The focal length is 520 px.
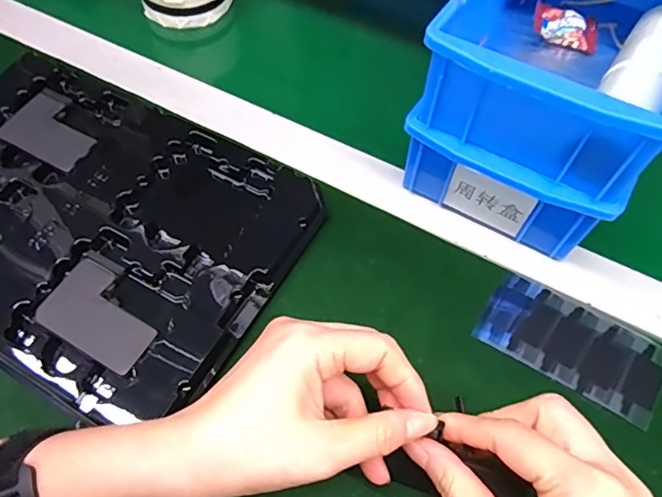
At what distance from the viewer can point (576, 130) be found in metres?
0.28

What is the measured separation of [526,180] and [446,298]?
8.6cm

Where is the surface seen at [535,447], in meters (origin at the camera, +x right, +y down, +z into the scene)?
(0.082, 0.082, 0.208)

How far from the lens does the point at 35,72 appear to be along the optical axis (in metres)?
0.42

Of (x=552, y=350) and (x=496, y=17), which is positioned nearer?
(x=552, y=350)

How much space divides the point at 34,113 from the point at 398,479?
1.240 ft

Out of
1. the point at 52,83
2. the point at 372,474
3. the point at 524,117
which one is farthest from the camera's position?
the point at 52,83

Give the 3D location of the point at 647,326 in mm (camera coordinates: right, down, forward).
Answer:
(197, 51, 333)

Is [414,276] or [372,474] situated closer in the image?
[372,474]

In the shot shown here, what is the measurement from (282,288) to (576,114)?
0.19 metres

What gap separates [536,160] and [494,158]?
24 mm

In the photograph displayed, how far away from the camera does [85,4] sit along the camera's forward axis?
532mm

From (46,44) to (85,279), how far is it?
11.01 inches

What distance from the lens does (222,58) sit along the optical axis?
1.740ft

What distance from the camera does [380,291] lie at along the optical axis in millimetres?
346

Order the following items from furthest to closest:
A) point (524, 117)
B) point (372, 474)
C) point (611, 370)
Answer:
point (611, 370), point (524, 117), point (372, 474)

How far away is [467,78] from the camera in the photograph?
290 millimetres

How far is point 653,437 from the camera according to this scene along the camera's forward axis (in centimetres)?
30.0

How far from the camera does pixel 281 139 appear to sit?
398mm

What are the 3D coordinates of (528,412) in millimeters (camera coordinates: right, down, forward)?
(88, 75, 232)

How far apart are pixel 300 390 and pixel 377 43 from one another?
1.715ft

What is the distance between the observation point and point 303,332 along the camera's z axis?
0.750 ft

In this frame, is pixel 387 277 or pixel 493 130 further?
pixel 387 277
